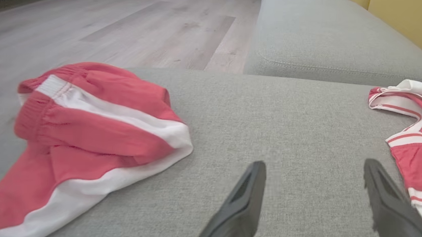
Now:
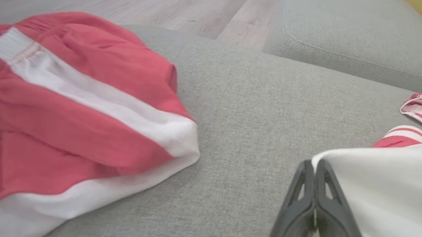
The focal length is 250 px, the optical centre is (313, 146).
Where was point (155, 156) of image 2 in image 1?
[161, 147]
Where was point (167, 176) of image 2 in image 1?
[171, 163]
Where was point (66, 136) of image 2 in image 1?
[97, 140]
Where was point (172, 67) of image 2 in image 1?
[165, 90]
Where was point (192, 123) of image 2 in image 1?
[184, 125]
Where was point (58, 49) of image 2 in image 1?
[84, 85]
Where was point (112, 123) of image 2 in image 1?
[128, 127]
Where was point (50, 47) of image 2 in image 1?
[78, 84]
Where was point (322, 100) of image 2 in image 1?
[288, 101]
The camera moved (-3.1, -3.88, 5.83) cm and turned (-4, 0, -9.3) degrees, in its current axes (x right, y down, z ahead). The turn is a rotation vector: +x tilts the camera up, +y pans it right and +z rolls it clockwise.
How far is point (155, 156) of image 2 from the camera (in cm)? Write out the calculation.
In image 1: (161, 147)
Lens distortion: small
With the camera's turn undone = (161, 147) rotated by (4, 0, 9.3) degrees = (163, 105)
Shift in y = 105 - 156 = -51 px
Pixels from centre = 105 - 146 = -41 px
Depth = (focal length * move down - pixels from centre * move ahead) / shift = (250 * (-3.88) - (-41) * 5.83) / (-51) = (-970 - (-239.03)) / (-51) = -730.97 / (-51) = 14.3 cm
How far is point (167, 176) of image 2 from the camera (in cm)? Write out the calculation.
In image 1: (171, 163)
Lens distortion: small
With the camera's turn undone = (171, 163) rotated by (4, 0, 9.3) degrees = (171, 122)
Shift in y = 122 - 176 = -54 px
Pixels from centre = 122 - 146 = -24 px
Depth = (focal length * move down - pixels from centre * move ahead) / shift = (250 * (-3.88) - (-24) * 5.83) / (-54) = (-970 - (-139.92)) / (-54) = -830.08 / (-54) = 15.4 cm
